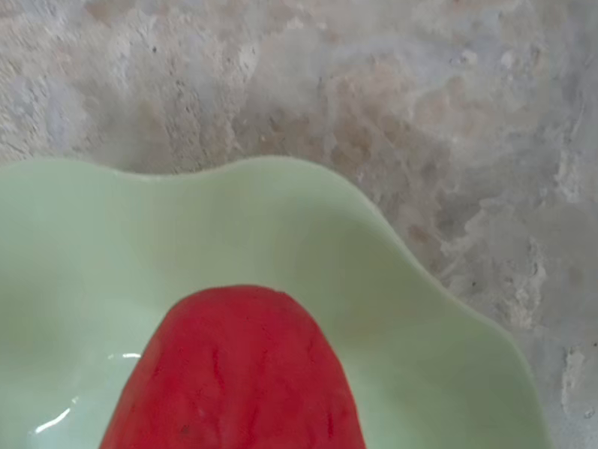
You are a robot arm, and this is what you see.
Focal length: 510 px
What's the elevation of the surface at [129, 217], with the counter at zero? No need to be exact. 51 millimetres
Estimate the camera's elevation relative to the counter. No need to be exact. 185 millimetres
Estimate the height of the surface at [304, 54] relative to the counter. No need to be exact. 0 millimetres
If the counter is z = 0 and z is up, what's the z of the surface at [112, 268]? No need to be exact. 37 millimetres
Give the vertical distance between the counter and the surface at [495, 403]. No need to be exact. 52 millimetres
